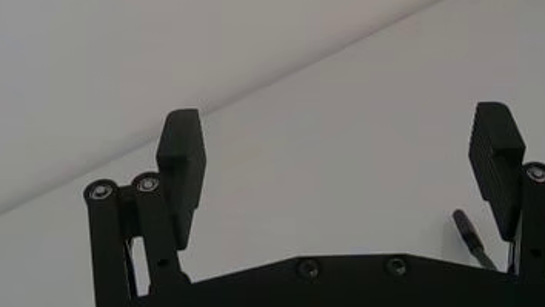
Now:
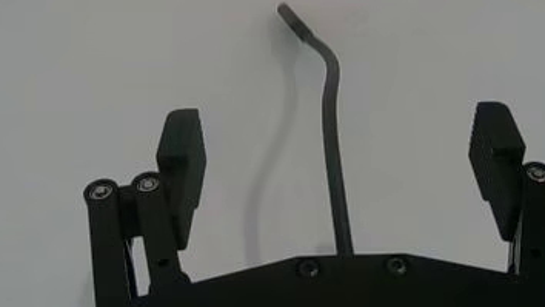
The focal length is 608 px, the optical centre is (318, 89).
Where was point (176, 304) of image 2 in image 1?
on the gripper
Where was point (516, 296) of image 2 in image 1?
on the gripper
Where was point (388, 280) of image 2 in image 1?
on the gripper
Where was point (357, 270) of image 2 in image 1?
on the gripper
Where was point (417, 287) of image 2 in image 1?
on the gripper
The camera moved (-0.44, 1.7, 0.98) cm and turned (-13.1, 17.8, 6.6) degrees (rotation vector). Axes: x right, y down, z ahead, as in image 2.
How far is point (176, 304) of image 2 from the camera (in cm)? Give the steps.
In image 1: it moves with the camera, so can't triangulate
Depth ≈ 10.8 cm
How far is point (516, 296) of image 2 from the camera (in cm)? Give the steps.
In image 1: it moves with the camera, so can't triangulate
Depth ≈ 10.8 cm
